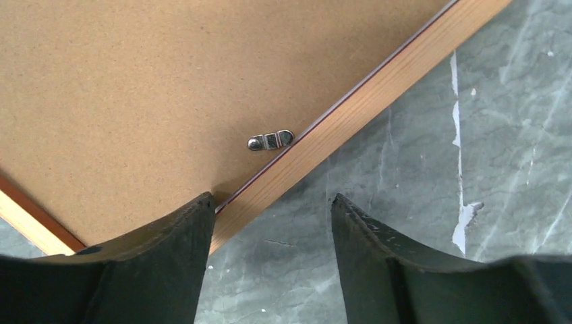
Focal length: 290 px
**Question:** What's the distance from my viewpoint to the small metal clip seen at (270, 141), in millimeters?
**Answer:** 144mm

